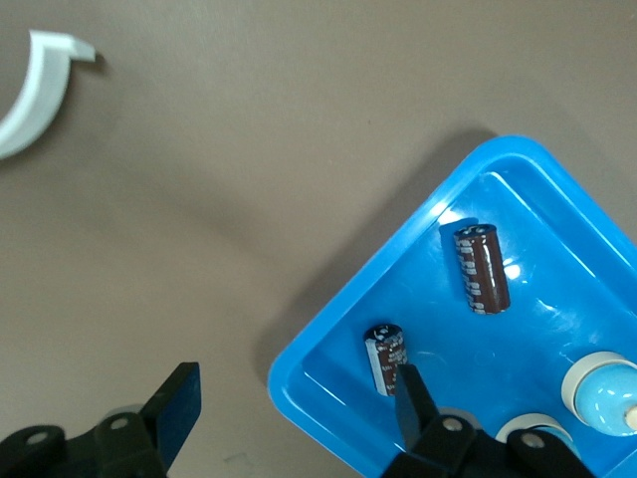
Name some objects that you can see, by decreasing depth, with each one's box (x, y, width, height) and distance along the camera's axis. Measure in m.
blue plastic tray: [269, 136, 368, 342], 0.304 m
light blue round bottle: [574, 363, 63, 73], 0.298 m
brown cylindrical capacitor: [364, 324, 43, 71], 0.279 m
brown cylindrical capacitor: [454, 224, 56, 90], 0.268 m
white curved plastic object: [0, 30, 96, 129], 0.246 m

